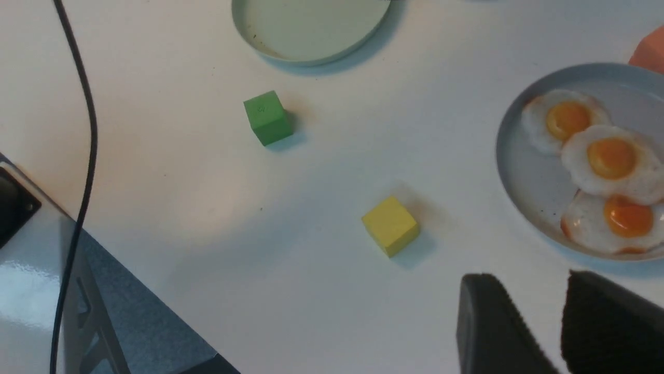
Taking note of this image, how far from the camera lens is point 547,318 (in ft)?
1.248

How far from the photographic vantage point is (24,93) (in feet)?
1.913

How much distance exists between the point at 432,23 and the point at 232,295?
1.154ft

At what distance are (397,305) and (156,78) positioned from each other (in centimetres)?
38.1

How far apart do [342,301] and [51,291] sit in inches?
11.83

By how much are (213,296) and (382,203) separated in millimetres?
180

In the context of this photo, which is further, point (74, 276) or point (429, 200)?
point (74, 276)

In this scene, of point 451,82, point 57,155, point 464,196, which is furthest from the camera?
point 57,155

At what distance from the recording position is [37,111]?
1.860 feet

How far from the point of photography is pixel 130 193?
1.634ft

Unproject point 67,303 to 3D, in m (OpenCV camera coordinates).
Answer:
(-0.288, 0.113, 0.495)

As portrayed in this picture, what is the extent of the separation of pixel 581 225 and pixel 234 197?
319 mm

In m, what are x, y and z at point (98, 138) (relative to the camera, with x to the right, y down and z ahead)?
(-0.274, -0.064, 0.534)

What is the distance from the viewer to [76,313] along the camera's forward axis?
19.82 inches

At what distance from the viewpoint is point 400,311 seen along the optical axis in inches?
15.85

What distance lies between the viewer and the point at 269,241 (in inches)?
17.68

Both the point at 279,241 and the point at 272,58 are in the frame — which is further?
the point at 272,58

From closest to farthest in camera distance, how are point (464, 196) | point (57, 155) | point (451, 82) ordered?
point (464, 196)
point (451, 82)
point (57, 155)

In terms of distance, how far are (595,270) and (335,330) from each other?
0.220 meters

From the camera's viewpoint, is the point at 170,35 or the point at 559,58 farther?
the point at 170,35

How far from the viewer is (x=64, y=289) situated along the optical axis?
0.481 m

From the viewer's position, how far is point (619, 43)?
465mm

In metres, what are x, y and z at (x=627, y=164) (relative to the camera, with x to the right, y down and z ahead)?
(0.240, -0.026, 0.397)
